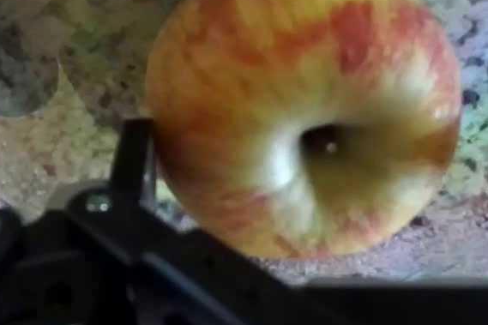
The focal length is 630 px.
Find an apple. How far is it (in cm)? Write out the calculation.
Pixel: (301, 99)
Opposite edges: (149, 111), (460, 93)
Span in pixels = sqrt((460 - 149)**2 + (111 - 93)**2) = 312 px
True span ~ 7.3 cm
Depth = focal length * true span / span in pixels = 630 * 7.3 / 312 = 14.7 cm
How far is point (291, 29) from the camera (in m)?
0.133
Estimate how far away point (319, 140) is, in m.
0.155
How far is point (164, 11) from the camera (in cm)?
20.4
